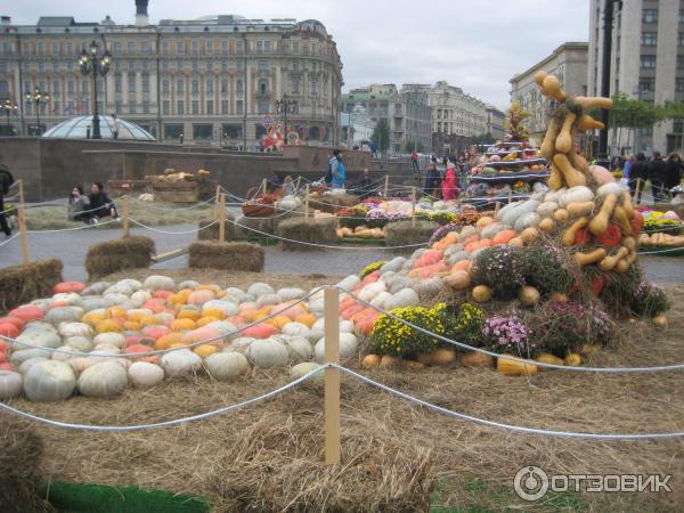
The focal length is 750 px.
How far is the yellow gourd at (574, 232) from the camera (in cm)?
703.5
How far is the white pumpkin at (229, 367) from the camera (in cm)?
597.7
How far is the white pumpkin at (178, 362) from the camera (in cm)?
599.2
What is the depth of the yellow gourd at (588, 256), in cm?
693.4
